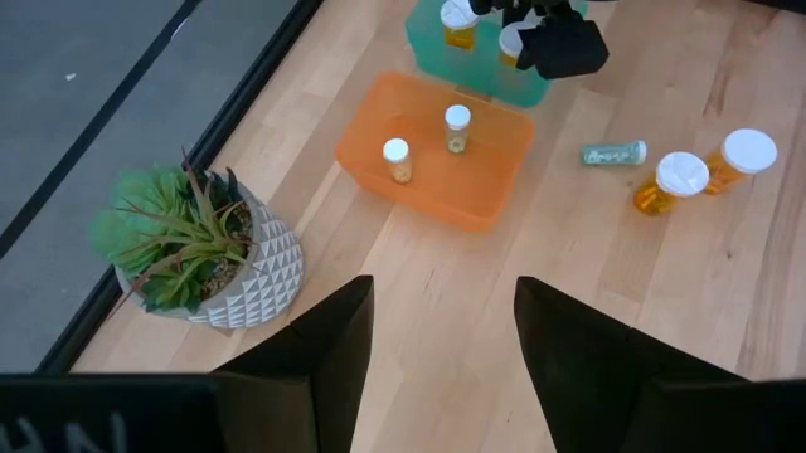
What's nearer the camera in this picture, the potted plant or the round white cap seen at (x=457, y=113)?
The potted plant.
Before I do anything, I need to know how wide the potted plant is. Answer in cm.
12.4 centimeters.
